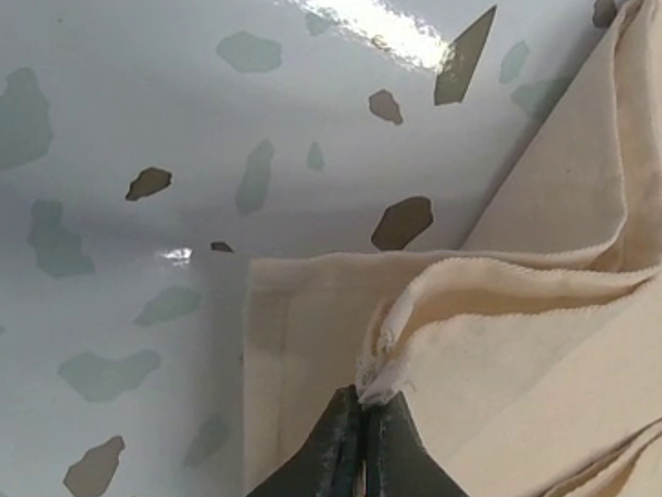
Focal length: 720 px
(1) If I'm looking through this camera, how far away is the spot at pixel (x=498, y=463)? Answer in inches. Reply in plain English.
Solution: The picture puts the spot at pixel (x=498, y=463) at a depth of 9.5 inches.
(2) Camera distance of the spot at pixel (x=534, y=232)? Answer in inches. Reply in plain English.
Solution: In camera coordinates, the spot at pixel (x=534, y=232) has a depth of 7.5 inches.
(3) Please tell me the depth of the spot at pixel (x=622, y=454) as seen from the camera. Answer in inches. Reply in plain English.
Solution: From where the picture was taken, the spot at pixel (x=622, y=454) is about 10.4 inches away.
(4) Could you estimate how far the spot at pixel (x=180, y=271) is from the camera? Answer in inches. Reply in plain English.
Solution: The spot at pixel (x=180, y=271) lies at roughly 6.7 inches from the camera.
(5) Depth to the spot at pixel (x=298, y=137), please. Answer in inches. Reply in plain English.
Solution: Looking through the camera, the spot at pixel (x=298, y=137) is about 6.6 inches away.
(6) distance camera the spot at pixel (x=256, y=422)
Answer in inches. Reply in plain English.
Solution: Measured from the camera, the spot at pixel (x=256, y=422) is 7.5 inches away.
(7) What is the distance between the camera and the spot at pixel (x=456, y=21)? Answer in inches. Reply in plain English.
Solution: The estimated depth of the spot at pixel (x=456, y=21) from the camera is 6.7 inches.
